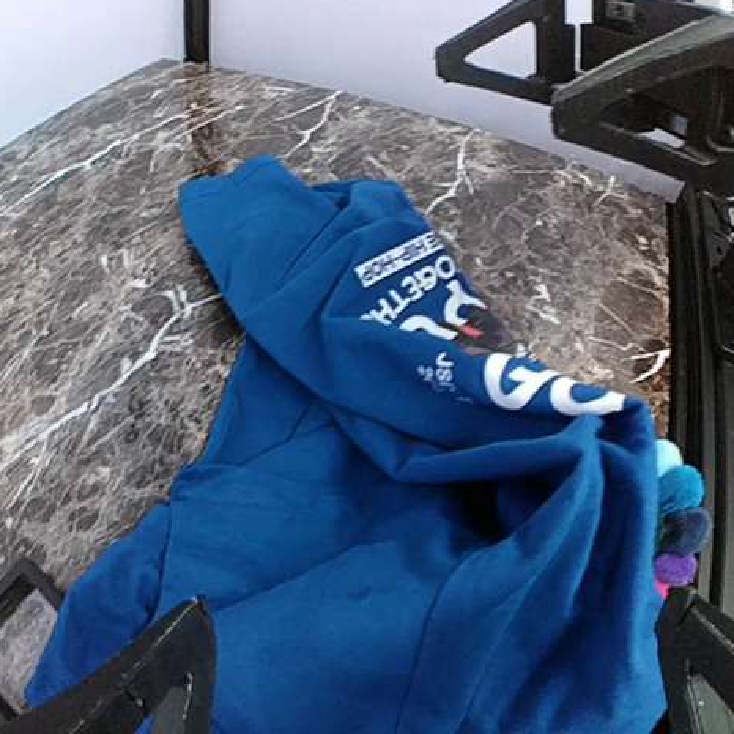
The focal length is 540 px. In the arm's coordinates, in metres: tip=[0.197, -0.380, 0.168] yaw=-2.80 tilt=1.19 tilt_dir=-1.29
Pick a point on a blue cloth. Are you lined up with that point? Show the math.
Blue cloth: at (410, 522)
Going straight down, the gripper lands at: (392, 689)
Error right in the picture ≈ 0.008 m
Error up in the picture ≈ 0.066 m
Picture right, in the arm's axes = (cos(yaw), sin(yaw)) = (cos(-2.80), sin(-2.80)) = (-0.942, -0.335)
Picture up, in the arm's axes = (-sin(yaw), cos(yaw)) = (0.335, -0.942)
Move = error right × picture right + error up × picture up = 0.008 × (-0.942, -0.335) + 0.066 × (0.335, -0.942) = (0.015, -0.065) m
Target = tip + move = (0.197, -0.380) + (0.015, -0.065) = (0.212, -0.445) m
Length of the move = √(0.015² + (-0.065)²) = 0.067 m
Lined up (within 0.02 m)? 0.067 ≥ 0.02, so no
